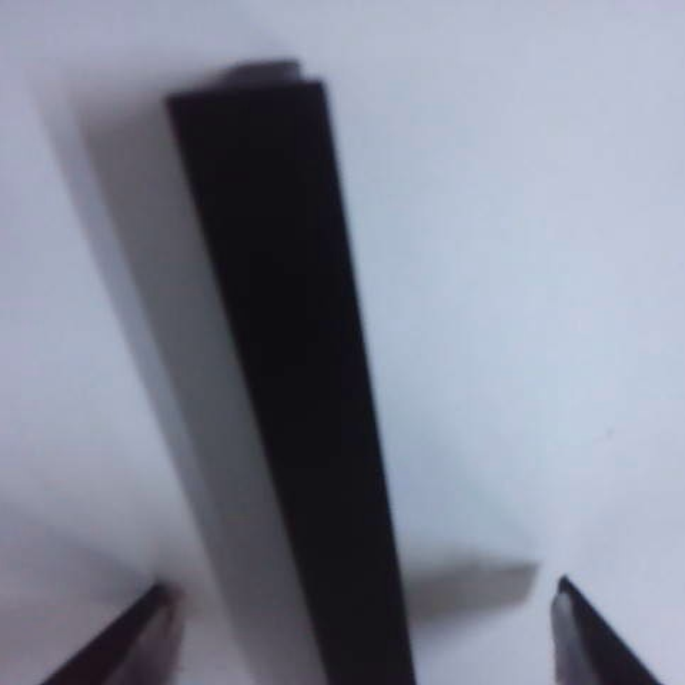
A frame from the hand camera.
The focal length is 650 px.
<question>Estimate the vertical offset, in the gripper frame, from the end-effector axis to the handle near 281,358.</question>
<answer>Up 3.7 centimeters.</answer>
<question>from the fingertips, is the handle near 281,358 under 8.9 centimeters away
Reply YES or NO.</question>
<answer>YES.</answer>
